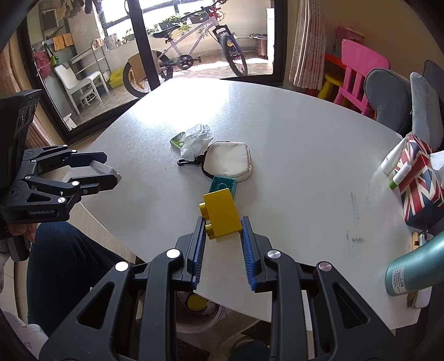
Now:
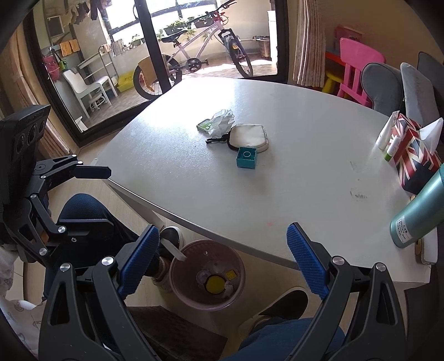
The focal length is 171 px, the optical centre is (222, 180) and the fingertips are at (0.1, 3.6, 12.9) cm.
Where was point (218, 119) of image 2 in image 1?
[190, 139]
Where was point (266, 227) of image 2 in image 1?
[237, 284]
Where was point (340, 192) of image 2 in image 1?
[334, 236]
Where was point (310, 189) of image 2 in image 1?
[298, 235]
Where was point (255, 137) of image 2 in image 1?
[235, 161]
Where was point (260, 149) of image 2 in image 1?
[240, 178]
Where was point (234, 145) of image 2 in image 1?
[209, 171]
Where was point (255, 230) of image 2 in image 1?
[224, 286]
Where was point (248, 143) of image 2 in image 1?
[225, 170]
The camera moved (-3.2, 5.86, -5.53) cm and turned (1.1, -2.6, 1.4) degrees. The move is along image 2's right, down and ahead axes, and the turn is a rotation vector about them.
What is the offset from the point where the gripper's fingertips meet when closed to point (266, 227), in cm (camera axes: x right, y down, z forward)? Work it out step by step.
Match in image 1: (237, 284)
Lens distortion: too large to triangulate
Depth by eye ≈ 22.9 cm
Right of the camera ≈ 6.2 cm
Down from the camera ≈ 6.7 cm
From the fingertips = (right, down, depth) - fingertips = (6.2, 6.7, 22.9) - (0.1, 3.6, 12.9) = (6.1, 3.1, 10.0) cm
Would the fingertips close on that exact spot? no
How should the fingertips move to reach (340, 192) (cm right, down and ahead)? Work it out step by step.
Match in image 1: (334, 236)
Lens distortion: too large to triangulate
Depth by eye ≈ 23.9 cm
Right of the camera ≈ 20.0 cm
Down from the camera ≈ 2.0 cm
From the fingertips = (right, down, depth) - fingertips = (20.0, 2.0, 23.9) - (0.1, 3.6, 12.9) = (19.9, -1.6, 11.0) cm
Would the fingertips close on that exact spot? no
